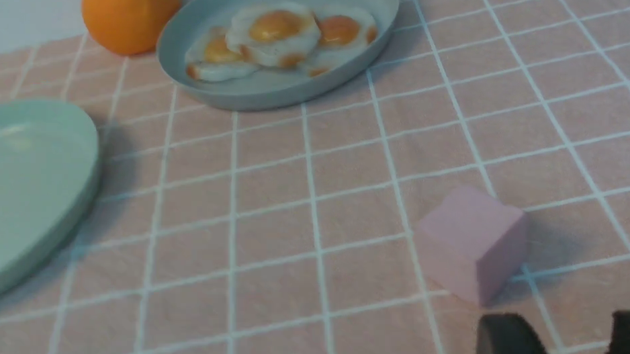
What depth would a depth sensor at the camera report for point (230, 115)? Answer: 0.430 meters
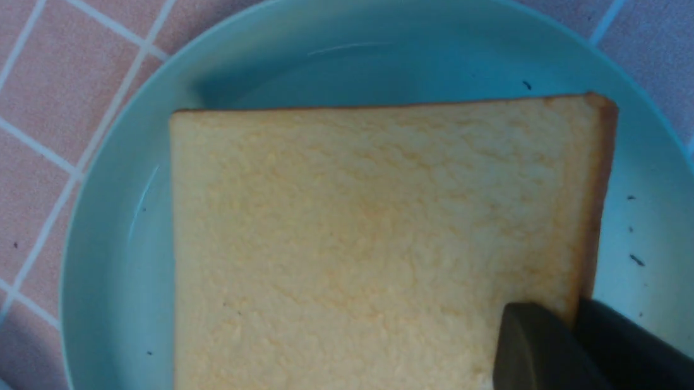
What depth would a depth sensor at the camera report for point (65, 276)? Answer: 0.182 meters
